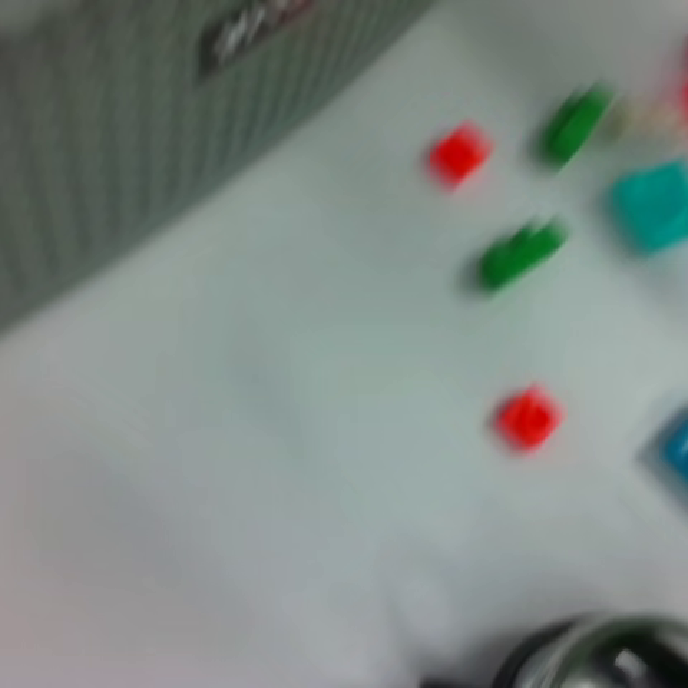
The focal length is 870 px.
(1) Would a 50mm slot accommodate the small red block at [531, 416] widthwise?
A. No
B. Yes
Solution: B
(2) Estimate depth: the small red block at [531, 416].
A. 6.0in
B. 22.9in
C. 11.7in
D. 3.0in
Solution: C
